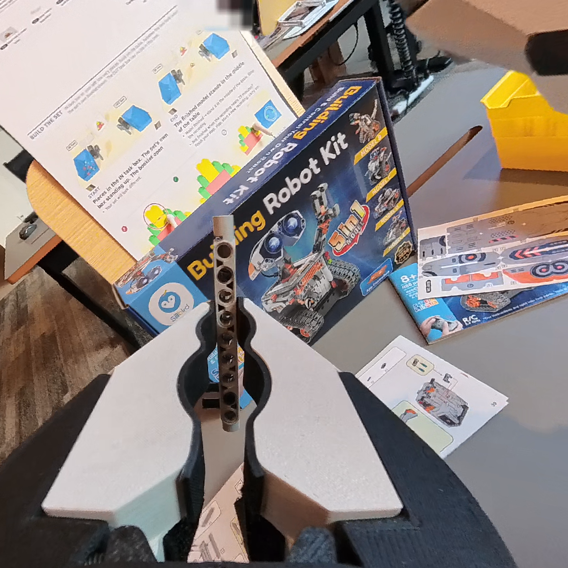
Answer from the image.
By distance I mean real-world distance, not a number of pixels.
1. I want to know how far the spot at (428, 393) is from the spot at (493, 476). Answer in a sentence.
The segment joining the spot at (428, 393) and the spot at (493, 476) has a length of 3.5 in.
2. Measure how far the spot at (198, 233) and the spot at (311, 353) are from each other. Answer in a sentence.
The distance from the spot at (198, 233) to the spot at (311, 353) is 10.6 in.
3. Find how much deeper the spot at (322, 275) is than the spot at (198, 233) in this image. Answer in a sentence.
The additional distance from the camera to the spot at (322, 275), beyond the spot at (198, 233), is 3.8 in.
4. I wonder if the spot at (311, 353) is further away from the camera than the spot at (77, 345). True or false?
False
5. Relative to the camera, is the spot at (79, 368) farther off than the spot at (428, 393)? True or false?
True
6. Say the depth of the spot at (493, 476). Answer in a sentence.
The spot at (493, 476) appears at a camera distance of 12.3 in.
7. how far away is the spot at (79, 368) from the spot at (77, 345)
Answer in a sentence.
The spot at (77, 345) and the spot at (79, 368) are 10.7 in apart.
